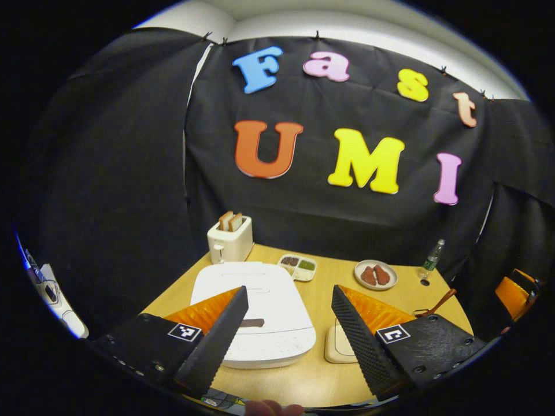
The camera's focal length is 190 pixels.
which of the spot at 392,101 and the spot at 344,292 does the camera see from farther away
the spot at 392,101
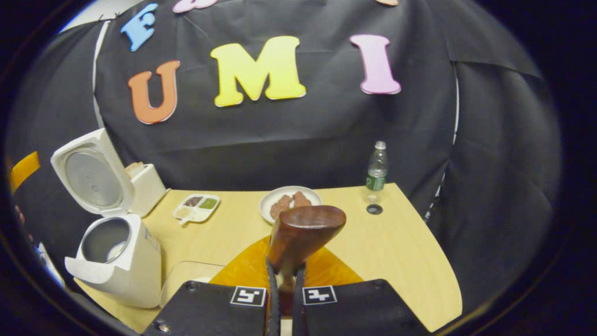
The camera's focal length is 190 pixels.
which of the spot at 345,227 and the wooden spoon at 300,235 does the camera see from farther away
the spot at 345,227
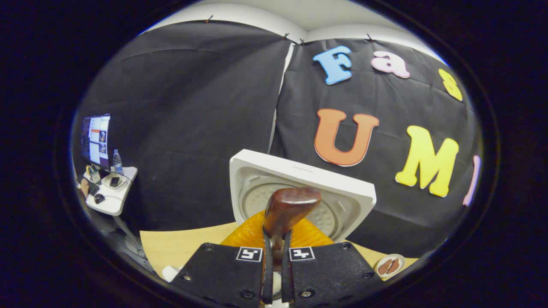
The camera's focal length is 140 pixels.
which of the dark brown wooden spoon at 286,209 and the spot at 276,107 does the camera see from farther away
the spot at 276,107
